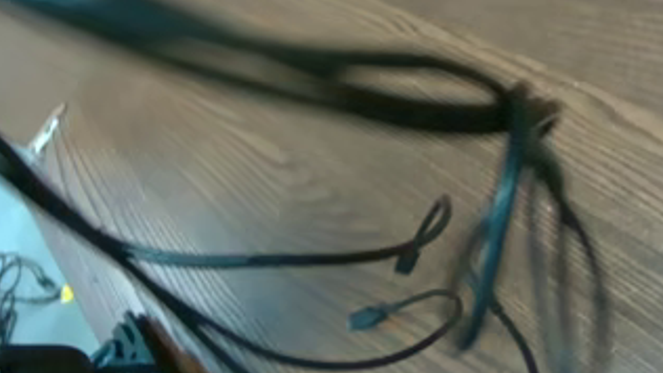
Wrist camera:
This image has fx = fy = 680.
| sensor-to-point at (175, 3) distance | 876 mm |
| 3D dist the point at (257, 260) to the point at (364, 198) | 119 mm |
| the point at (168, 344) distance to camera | 631 mm |
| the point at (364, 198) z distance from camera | 538 mm |
